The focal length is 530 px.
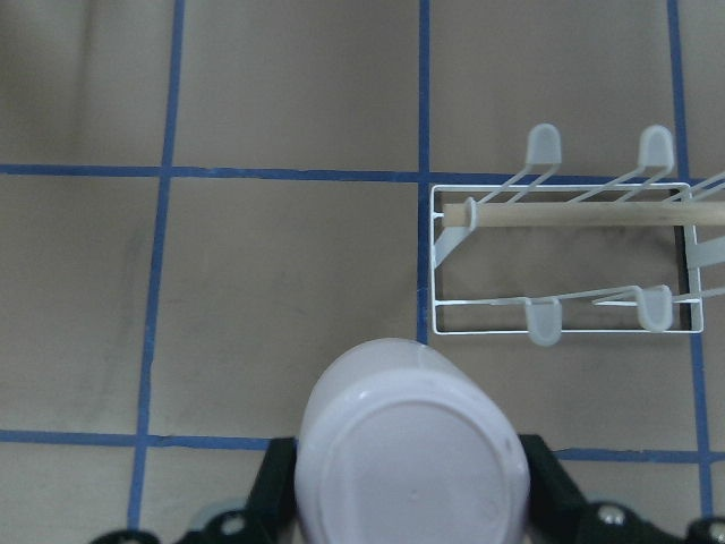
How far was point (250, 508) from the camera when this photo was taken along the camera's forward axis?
116 mm

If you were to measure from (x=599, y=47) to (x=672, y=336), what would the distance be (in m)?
0.27

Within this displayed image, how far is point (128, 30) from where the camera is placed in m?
0.50

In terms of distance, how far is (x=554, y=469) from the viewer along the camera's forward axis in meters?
0.13

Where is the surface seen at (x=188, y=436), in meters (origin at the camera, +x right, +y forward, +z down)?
(-0.151, 0.451, 0.141)

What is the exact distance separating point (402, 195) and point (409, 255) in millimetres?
55

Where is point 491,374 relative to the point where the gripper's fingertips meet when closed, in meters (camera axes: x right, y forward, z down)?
(0.097, 0.293, 0.030)

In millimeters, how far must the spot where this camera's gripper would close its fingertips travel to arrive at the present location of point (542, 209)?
184

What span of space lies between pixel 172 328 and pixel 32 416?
14.2 cm

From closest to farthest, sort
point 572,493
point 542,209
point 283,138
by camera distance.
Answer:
1. point 572,493
2. point 542,209
3. point 283,138

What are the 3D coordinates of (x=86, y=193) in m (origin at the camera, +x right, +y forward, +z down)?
(-0.255, 0.482, -0.072)

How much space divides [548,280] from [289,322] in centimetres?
23.0

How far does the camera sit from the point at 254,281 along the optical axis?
0.47 meters

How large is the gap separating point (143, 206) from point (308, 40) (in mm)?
219

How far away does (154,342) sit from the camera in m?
0.46

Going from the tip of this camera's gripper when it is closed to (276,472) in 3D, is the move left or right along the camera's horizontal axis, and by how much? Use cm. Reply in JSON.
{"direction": "left", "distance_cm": 3.4}

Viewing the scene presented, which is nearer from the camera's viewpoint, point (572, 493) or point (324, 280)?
point (572, 493)

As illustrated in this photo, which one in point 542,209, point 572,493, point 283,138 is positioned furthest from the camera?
point 283,138

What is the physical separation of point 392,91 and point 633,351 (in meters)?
0.32

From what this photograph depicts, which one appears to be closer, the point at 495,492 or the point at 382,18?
the point at 495,492

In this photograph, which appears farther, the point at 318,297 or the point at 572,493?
the point at 318,297

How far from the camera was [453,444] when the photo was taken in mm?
137

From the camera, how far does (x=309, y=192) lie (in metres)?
0.48

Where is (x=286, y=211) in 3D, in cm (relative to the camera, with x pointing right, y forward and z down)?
(-7.1, 47.6, -5.5)

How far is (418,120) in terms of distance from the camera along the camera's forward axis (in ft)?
1.59

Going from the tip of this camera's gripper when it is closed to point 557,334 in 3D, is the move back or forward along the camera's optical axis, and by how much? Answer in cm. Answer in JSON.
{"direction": "forward", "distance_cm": 14.3}

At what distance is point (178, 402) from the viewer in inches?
17.91
